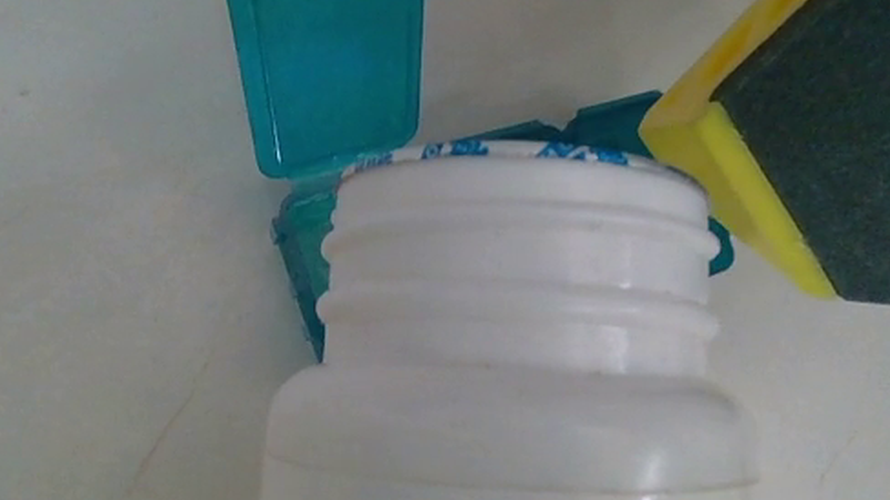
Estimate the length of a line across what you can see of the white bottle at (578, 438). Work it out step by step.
Actual size: about 4.2 cm
Edge pixels: (269, 438), (750, 438)
Apparent size = 750 - 269 = 481 px
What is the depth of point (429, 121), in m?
0.154
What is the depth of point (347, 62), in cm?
10.6
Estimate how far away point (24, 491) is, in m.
0.122
